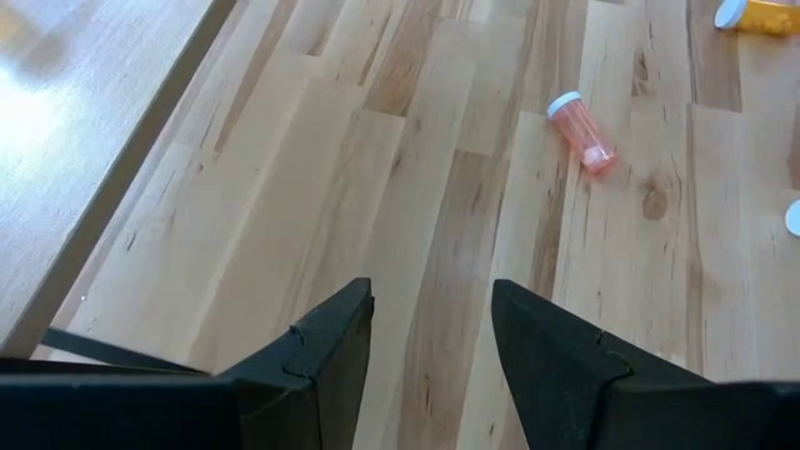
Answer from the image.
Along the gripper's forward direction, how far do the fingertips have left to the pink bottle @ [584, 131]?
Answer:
Approx. 21.2 cm.
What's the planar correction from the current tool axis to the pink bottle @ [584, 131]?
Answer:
Right: 12.5 cm, then up: 2.0 cm.
